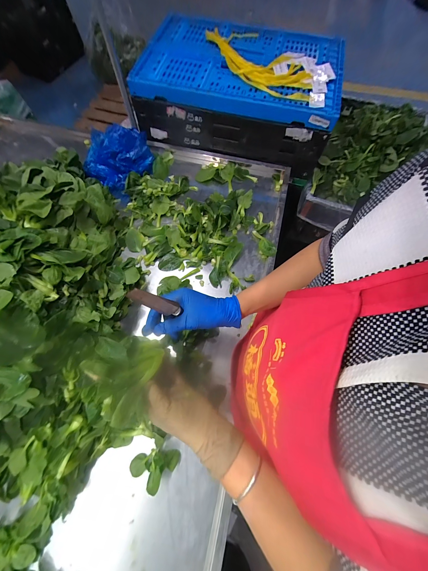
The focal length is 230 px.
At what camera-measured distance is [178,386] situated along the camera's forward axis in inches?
15.16

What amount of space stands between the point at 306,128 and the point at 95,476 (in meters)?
1.152

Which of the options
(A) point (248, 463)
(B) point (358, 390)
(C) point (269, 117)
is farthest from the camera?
(C) point (269, 117)

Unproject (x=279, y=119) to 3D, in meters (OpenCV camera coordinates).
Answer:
(0.172, -0.435, 0.593)

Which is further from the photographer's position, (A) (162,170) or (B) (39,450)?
(A) (162,170)

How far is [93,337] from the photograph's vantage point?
1.490 feet

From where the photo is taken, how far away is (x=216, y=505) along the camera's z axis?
0.430 m

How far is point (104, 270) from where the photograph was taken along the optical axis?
491 millimetres

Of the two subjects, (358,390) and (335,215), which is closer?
(358,390)

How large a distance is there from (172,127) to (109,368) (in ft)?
2.323

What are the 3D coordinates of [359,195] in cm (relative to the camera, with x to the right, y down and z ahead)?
(45.9, -28.4, 71.3)

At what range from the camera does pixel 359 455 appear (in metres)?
0.156

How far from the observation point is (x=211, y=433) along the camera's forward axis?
32.6 centimetres

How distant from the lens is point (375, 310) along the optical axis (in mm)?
179

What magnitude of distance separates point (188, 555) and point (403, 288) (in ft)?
1.910

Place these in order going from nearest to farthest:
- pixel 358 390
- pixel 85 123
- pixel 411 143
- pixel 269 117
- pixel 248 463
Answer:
pixel 358 390
pixel 248 463
pixel 269 117
pixel 411 143
pixel 85 123

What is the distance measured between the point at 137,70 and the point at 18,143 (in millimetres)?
488

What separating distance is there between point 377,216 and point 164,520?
61.5cm

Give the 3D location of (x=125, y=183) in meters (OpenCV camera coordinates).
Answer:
(-0.258, -0.298, 0.657)

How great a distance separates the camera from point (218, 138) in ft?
2.229

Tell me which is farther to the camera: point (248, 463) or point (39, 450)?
point (39, 450)

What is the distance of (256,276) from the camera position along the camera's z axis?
606 mm

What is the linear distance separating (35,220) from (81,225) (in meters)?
0.089
